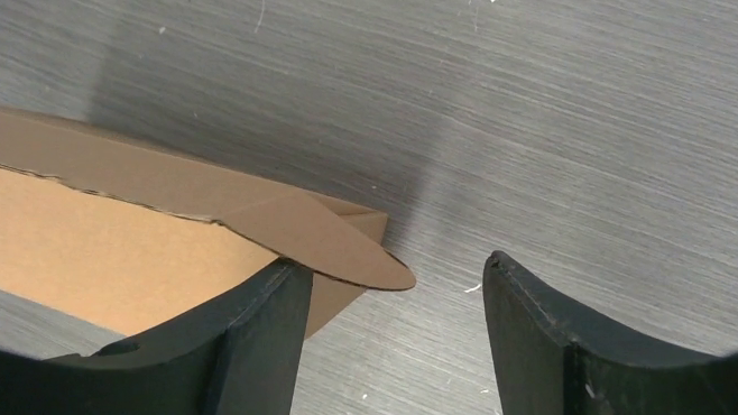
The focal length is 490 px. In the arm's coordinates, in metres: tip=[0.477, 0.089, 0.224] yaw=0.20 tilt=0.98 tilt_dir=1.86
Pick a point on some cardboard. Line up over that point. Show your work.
Cardboard: pixel (93, 222)
Where the gripper would land: (433, 253)
Gap right in the image: about -0.116 m
Gap up in the image: about 0.012 m
Image right, in the arm's axes = (cos(yaw), sin(yaw)) = (cos(0.20), sin(0.20)) = (0.980, 0.199)
Image up, in the arm's axes = (-sin(yaw), cos(yaw)) = (-0.199, 0.980)
Move = gap right * image right + gap up * image up = -0.116 * (0.980, 0.199) + 0.012 * (-0.199, 0.980) = (-0.116, -0.011) m
Goal = tip + move = (0.477, 0.089) + (-0.116, -0.011) = (0.361, 0.078) m
Length of the move = sqrt((-0.116)^2 + (-0.011)^2) = 0.117 m
Lined up already (within 0.02 m)? 0.117 >= 0.02, so no
